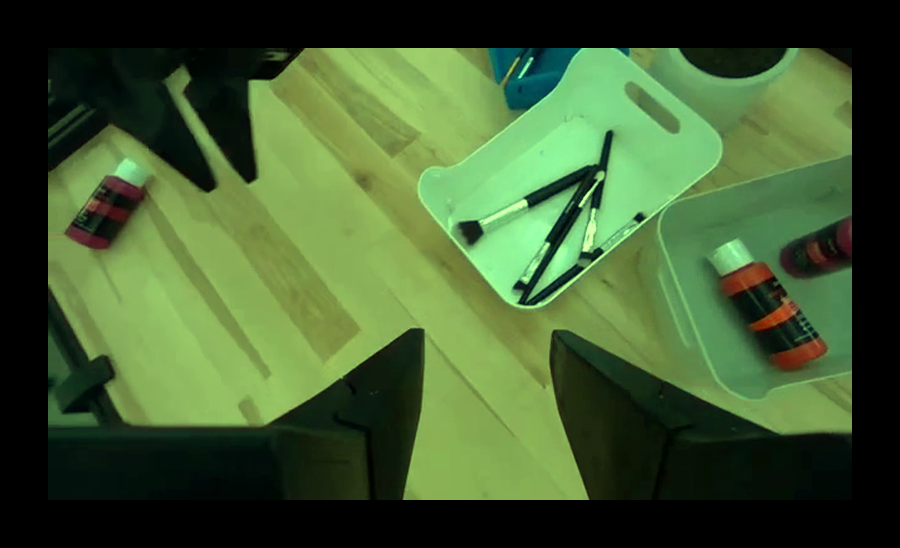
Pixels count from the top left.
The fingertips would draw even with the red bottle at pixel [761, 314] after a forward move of 17.8 cm.
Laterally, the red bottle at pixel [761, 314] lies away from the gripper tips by 22.2 cm to the right.
